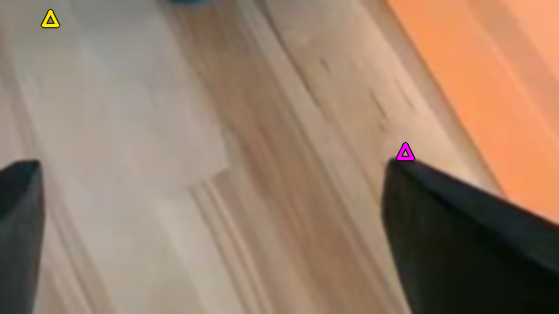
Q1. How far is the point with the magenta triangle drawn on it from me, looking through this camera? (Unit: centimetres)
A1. About 33 cm

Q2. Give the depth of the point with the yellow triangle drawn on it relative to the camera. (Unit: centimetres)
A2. About 33 cm

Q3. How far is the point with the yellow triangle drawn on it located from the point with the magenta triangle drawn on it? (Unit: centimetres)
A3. About 18 cm

